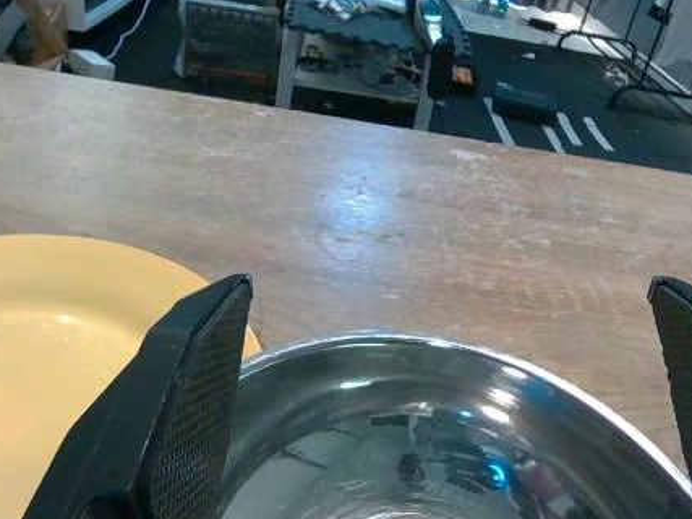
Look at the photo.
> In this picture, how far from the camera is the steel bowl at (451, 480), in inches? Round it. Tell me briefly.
In this image, the depth of the steel bowl at (451, 480) is roughly 9 inches.
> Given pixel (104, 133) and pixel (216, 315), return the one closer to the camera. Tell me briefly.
Measured from the camera, the closer of pixel (104, 133) and pixel (216, 315) is pixel (216, 315).
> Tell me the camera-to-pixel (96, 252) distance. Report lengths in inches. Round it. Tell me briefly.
From the lens, pixel (96, 252) is about 13 inches away.
